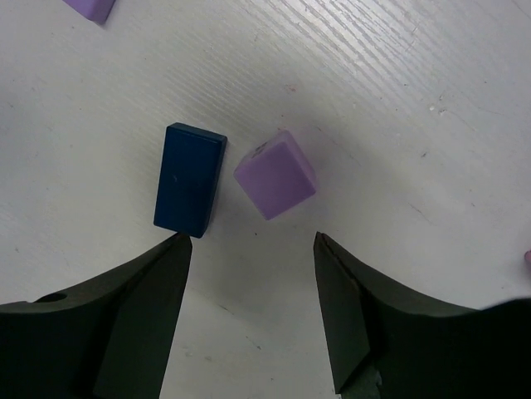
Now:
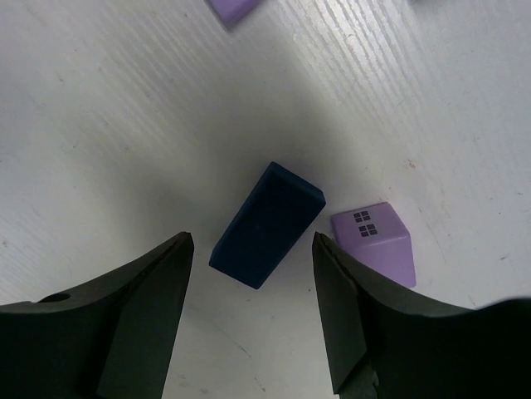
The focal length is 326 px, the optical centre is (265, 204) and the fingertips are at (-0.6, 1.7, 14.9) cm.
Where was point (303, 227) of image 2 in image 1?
[216, 170]
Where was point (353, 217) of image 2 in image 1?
[255, 150]
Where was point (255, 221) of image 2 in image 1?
[173, 175]
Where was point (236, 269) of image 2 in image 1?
[176, 223]
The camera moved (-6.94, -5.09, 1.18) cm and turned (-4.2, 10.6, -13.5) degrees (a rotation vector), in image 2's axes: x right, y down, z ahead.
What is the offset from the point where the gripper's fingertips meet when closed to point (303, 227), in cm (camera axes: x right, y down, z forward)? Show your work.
Match in image 1: (216, 170)
Lens distortion: small
With the camera's turn undone = (216, 170) rotated by (4.2, -10.6, 13.5) degrees = (164, 125)
Parallax in x = 164 - 303 = -139 px
Pixels from centre = 164 - 265 = -101 px
Depth = (focal length * move right - pixels from centre * move ahead) / parallax = (326 * (-6.94) - (-101) * 1.18) / (-139) = (-2262.44 - (-119.18)) / (-139) = -2143.26 / (-139) = 15.4 cm
Right of the camera = (x - centre x) * depth / focal length = (303 - 265) * 15.4 / 326 = 1.8 cm
Down from the camera = (y - centre y) * depth / focal length = (227 - 204) * 15.4 / 326 = 1.1 cm
Offset = (right, down, depth) - fingertips = (1.8, 1.1, 15.4) - (-0.6, 1.7, 14.9) = (2.4, -0.6, 0.5) cm
Would the fingertips close on that exact spot? maybe
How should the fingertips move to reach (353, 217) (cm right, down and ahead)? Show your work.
Match in image 1: (255, 150)
Lens distortion: small
With the camera's turn undone = (255, 150) rotated by (4.2, -10.6, 13.5) degrees = (210, 116)
Parallax in x = 210 - 353 = -143 px
Pixels from centre = 210 - 265 = -55 px
Depth = (focal length * move right - pixels from centre * move ahead) / parallax = (326 * (-6.94) - (-55) * 1.18) / (-143) = (-2262.44 - (-64.9)) / (-143) = -2197.54 / (-143) = 15.4 cm
Right of the camera = (x - centre x) * depth / focal length = (353 - 265) * 15.4 / 326 = 4.2 cm
Down from the camera = (y - centre y) * depth / focal length = (217 - 204) * 15.4 / 326 = 0.6 cm
Offset = (right, down, depth) - fingertips = (4.2, 0.6, 15.4) - (-0.6, 1.7, 14.9) = (4.8, -1.1, 0.5) cm
Would the fingertips close on that exact spot? maybe
